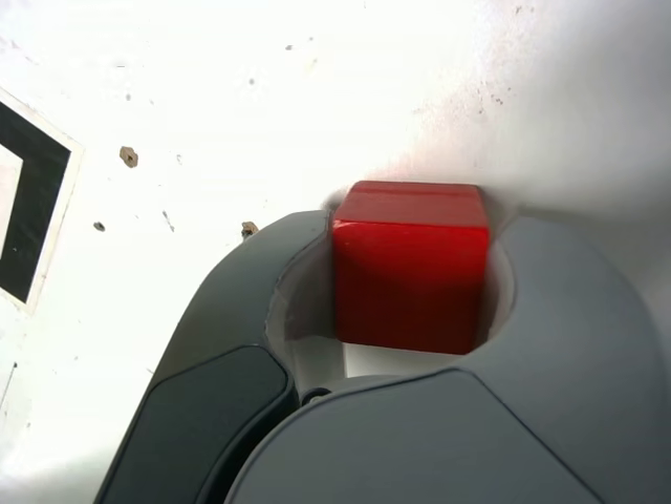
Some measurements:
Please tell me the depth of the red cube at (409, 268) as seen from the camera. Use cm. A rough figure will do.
about 11 cm
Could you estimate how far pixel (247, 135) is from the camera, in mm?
about 145 mm
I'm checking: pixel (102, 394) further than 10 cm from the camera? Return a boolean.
true
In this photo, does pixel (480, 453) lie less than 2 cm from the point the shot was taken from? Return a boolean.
false
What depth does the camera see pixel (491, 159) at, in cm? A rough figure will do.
about 13 cm
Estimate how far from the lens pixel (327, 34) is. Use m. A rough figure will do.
about 0.12 m
